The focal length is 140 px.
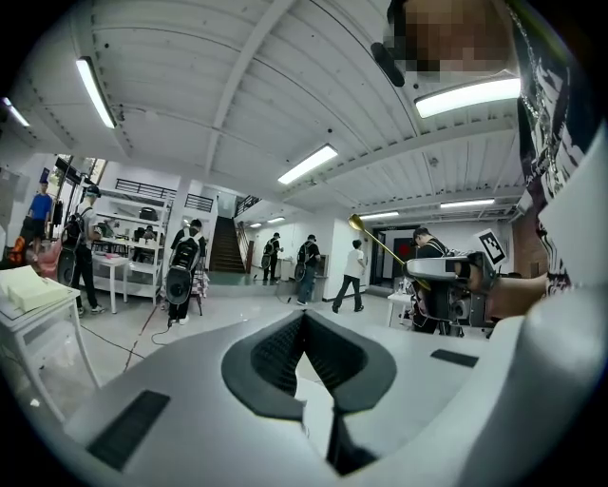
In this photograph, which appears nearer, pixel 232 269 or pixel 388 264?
pixel 232 269

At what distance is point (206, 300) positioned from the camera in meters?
2.628

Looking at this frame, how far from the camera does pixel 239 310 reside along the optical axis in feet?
8.277

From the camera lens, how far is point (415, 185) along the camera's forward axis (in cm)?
242.4

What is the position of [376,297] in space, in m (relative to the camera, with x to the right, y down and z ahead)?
(2.688, 2.000, 4.583)

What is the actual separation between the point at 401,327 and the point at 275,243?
3.856 m

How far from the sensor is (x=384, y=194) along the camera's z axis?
10.305 ft

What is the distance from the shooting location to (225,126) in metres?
1.586

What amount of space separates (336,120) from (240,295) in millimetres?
3935

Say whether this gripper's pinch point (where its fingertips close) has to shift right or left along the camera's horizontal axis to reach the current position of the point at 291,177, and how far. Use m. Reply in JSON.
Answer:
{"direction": "left", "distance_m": 0.173}

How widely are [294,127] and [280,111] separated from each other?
0.308 metres

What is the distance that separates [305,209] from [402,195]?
273.0 centimetres

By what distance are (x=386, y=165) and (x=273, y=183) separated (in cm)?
249.0

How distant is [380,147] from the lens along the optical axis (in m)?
1.741

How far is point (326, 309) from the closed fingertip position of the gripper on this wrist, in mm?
3541

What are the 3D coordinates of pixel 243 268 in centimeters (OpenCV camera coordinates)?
(-223.4, 105.6, 525.3)

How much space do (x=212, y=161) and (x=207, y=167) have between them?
0.213 metres

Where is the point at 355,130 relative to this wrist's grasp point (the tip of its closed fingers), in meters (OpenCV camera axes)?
(0.707, -1.514, 1.433)

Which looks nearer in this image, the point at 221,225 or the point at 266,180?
the point at 266,180

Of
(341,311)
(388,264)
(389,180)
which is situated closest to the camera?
(389,180)

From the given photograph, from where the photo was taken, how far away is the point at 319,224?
431.1 cm

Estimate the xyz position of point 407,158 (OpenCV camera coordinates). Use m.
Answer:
(1.694, -1.335, 1.798)

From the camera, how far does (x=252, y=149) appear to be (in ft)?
7.048

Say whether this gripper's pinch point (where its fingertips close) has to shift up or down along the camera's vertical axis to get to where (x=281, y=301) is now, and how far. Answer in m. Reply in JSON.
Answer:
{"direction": "down", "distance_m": 1.467}

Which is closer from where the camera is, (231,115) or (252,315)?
(231,115)

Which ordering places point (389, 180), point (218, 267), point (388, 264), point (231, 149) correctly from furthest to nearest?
point (388, 264) > point (218, 267) > point (389, 180) > point (231, 149)

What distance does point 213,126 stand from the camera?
138.5 centimetres
